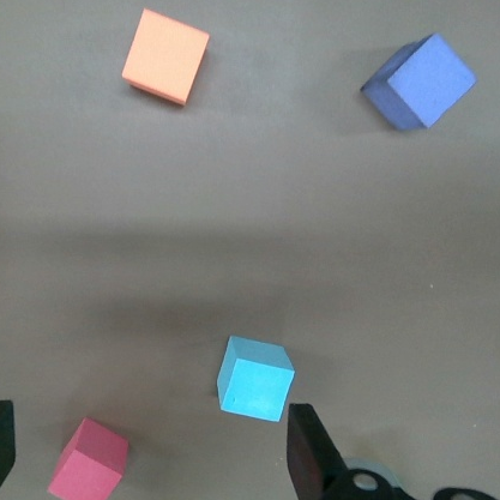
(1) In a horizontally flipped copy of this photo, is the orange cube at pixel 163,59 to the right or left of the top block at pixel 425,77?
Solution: right
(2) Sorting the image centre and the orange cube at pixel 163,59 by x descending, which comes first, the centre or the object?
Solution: the centre
